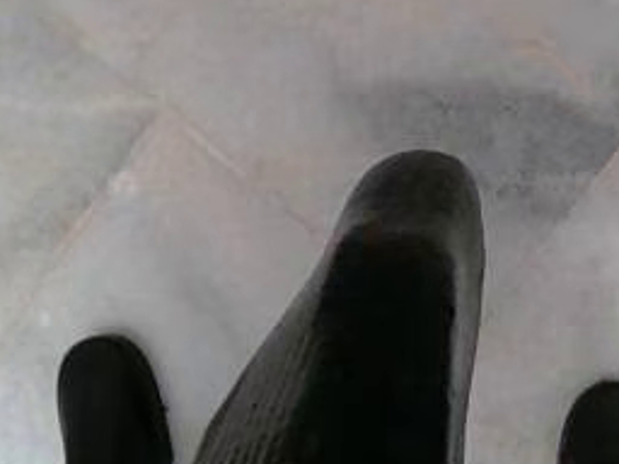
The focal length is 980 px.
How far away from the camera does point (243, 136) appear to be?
0.711 meters

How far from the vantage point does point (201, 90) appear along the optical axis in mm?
722

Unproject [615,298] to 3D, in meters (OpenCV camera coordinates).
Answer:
(0.203, 0.045, 0.634)

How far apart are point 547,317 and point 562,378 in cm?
4.0

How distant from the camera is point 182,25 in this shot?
73.0cm

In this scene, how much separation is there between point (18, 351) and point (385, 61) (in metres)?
0.336

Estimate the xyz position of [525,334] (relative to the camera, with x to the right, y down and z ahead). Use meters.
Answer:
(0.145, 0.069, 0.649)

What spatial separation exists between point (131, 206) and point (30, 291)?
0.316ft

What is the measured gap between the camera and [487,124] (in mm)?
664

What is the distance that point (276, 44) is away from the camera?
709 mm

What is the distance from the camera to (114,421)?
2.262 feet

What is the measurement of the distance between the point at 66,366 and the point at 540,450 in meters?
0.333

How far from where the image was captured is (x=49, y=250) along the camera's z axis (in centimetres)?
74.6

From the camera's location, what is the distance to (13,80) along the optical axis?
0.766 meters

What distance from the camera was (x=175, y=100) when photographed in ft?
2.387

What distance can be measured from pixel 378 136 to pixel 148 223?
17.8cm

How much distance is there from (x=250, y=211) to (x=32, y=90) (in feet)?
0.649

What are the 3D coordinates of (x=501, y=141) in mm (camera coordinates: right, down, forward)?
(133, -62, 661)
